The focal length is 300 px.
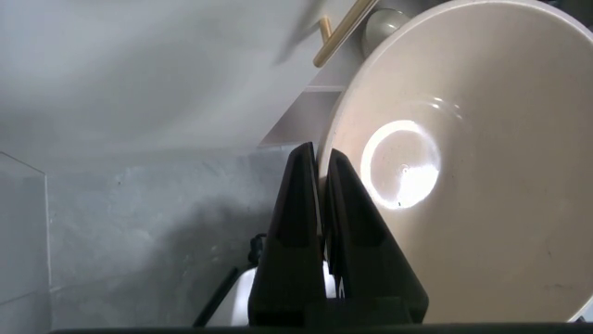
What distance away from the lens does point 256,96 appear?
388 mm

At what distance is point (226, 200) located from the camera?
773mm

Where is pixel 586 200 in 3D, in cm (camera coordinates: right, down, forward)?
(14.0, 1.4, 14.5)

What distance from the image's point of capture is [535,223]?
157mm

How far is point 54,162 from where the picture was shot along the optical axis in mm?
489

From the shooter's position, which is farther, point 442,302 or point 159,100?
point 159,100

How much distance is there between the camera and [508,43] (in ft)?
0.451

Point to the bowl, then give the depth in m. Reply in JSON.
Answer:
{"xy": [464, 167], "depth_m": 0.172}

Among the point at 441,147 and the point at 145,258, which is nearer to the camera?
the point at 441,147

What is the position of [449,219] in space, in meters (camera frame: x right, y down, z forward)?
(0.088, 0.028, 0.171)

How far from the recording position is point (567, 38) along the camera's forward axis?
0.126 meters

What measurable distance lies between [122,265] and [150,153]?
0.925 feet

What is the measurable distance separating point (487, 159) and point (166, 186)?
0.694 metres

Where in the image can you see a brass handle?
[343,32]

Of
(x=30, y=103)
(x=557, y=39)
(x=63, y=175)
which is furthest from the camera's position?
(x=63, y=175)

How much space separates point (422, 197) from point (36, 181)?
707 mm

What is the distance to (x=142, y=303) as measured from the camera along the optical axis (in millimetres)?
656

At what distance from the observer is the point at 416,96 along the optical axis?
0.158 metres

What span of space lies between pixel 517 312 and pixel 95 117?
1.393 ft
